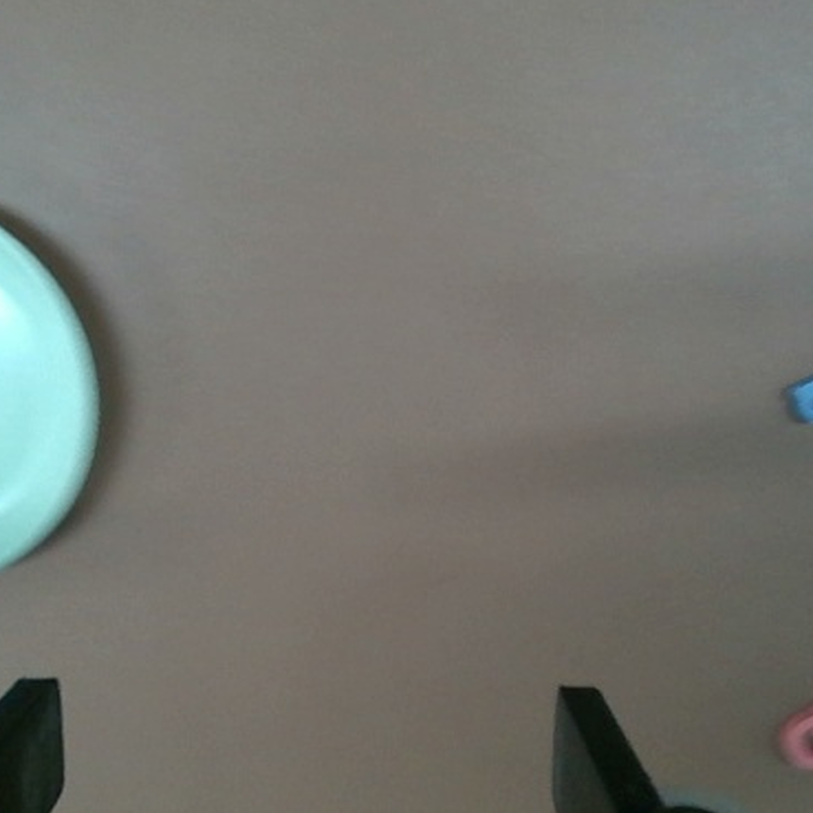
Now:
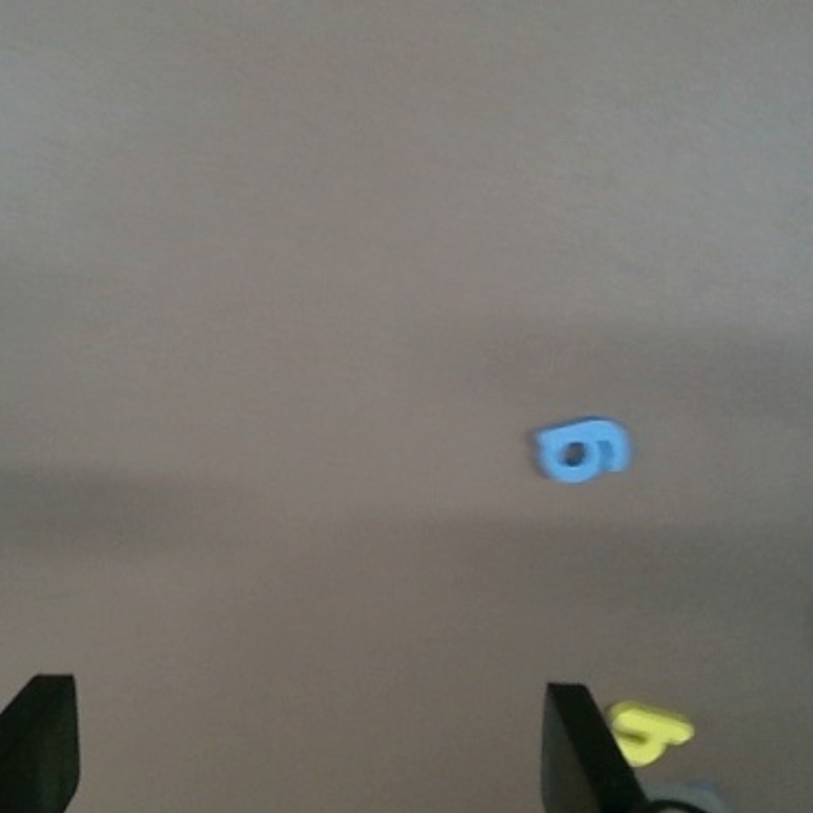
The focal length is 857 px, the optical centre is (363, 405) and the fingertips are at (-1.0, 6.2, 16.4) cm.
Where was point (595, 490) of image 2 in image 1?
out of view
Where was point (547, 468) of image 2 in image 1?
[804, 415]
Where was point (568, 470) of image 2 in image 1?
out of view
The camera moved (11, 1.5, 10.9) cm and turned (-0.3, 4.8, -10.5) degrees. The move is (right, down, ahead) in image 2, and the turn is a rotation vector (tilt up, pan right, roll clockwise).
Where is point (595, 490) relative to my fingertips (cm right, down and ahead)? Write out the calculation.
Same point in image 1: out of view, so can't triangulate
Estimated depth: about 34.8 cm
Right of the camera = (x - centre x) * depth / focal length = (595 - 363) * 34.8 / 857 = 9.4 cm
Down from the camera = (y - centre y) * depth / focal length = (490 - 405) * 34.8 / 857 = 3.5 cm
From the fingertips = (right, down, depth) - fingertips = (9.4, 3.5, 34.8) - (-1.0, 6.2, 16.4) = (10.4, -2.7, 18.4) cm
Would the fingertips close on that exact spot? no
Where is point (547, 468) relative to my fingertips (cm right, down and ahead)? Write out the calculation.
Same point in image 1: (804, 415)
Lens distortion: small
Without the rotation = (804, 415) rotated by (0.3, -4.8, 10.5) degrees = (709, 481)
Disparity in x = 709 - 547 = 162 px
Pixels from centre = 709 - 363 = 346 px
Depth = (focal length * move right - pixels from centre * move ahead) / disparity = (857 * 11 - 346 * 10.9) / 162 = (9427 - 3771.4) / 162 = 5655.6 / 162 = 34.9 cm
Right of the camera = (x - centre x) * depth / focal length = (547 - 363) * 34.9 / 857 = 7.5 cm
Down from the camera = (y - centre y) * depth / focal length = (468 - 405) * 34.9 / 857 = 2.6 cm
From the fingertips = (right, down, depth) - fingertips = (7.5, 2.6, 34.9) - (-1.0, 6.2, 16.4) = (8.5, -3.6, 18.5) cm
Would the fingertips close on that exact spot? no
